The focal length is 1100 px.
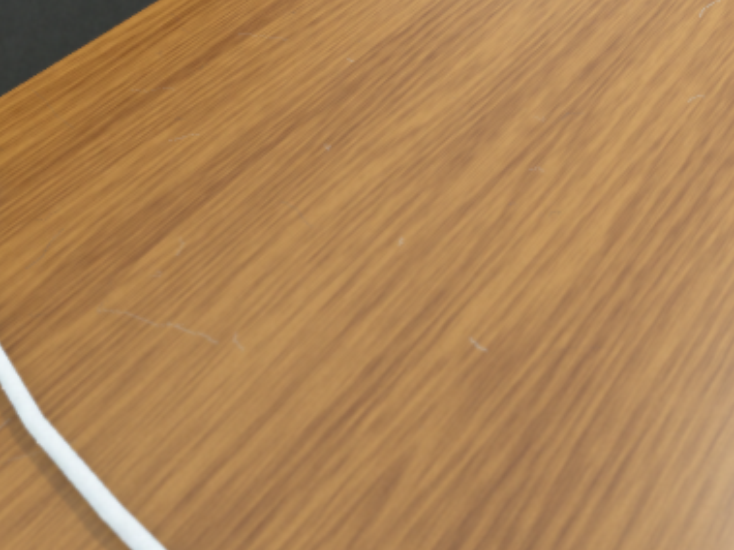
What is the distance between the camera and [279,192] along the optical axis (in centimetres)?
28.8

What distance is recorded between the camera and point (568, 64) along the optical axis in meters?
0.325

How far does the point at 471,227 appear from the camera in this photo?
0.875 feet

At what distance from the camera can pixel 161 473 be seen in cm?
21.5

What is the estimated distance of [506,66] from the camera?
1.075ft

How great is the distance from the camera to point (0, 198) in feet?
0.985

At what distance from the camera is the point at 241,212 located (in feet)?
0.927

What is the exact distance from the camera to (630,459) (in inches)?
8.07

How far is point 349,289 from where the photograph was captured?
25.3cm
